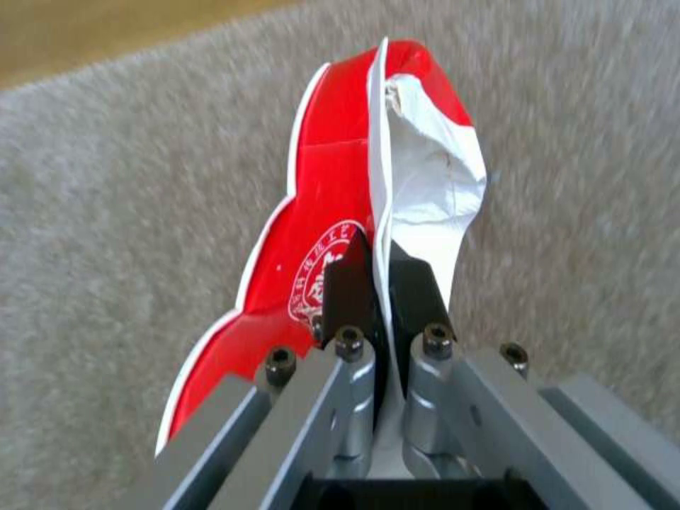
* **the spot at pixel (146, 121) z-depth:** 10.3 in
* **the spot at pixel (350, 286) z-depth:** 4.5 in
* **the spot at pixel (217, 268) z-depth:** 8.3 in
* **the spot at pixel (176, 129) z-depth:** 10.0 in
